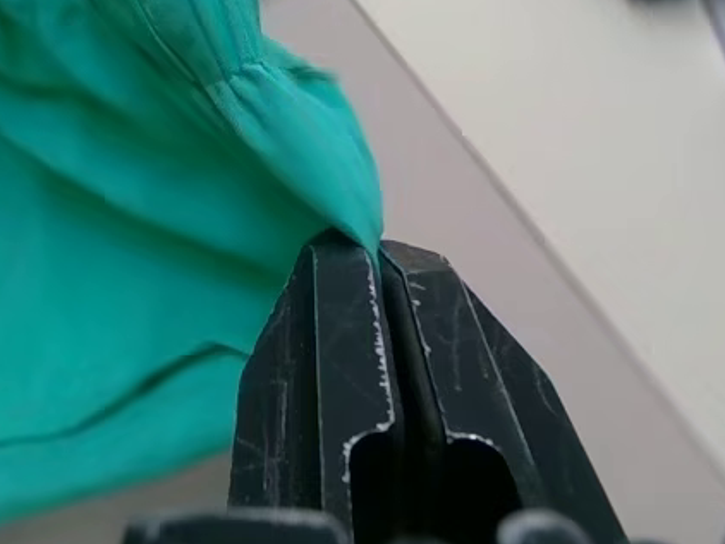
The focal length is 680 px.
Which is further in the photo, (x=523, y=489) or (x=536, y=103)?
(x=536, y=103)

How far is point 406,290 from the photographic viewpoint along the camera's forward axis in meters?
0.07

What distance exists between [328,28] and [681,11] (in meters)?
0.25

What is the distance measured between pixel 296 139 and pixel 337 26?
0.26 metres

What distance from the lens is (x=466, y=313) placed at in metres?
0.07

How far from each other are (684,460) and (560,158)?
14.4 centimetres

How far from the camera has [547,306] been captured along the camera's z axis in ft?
0.97

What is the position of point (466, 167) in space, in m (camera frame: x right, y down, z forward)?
(0.048, -0.048, 0.314)

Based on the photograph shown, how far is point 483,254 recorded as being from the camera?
0.30 metres

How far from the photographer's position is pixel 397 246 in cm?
8.3

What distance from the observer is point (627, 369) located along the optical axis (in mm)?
298

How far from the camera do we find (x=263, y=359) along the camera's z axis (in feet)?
0.22

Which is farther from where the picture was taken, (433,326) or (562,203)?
(562,203)

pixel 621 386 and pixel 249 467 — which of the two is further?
pixel 621 386

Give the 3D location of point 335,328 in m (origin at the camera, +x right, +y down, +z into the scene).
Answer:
(-0.003, 0.005, 0.067)

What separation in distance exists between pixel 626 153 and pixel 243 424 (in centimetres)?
33.9

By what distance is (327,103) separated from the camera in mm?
95

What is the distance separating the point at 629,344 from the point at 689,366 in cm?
3.0

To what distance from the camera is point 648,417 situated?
291mm

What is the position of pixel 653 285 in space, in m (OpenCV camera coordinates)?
(0.133, 0.006, 0.323)

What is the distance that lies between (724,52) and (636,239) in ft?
0.60
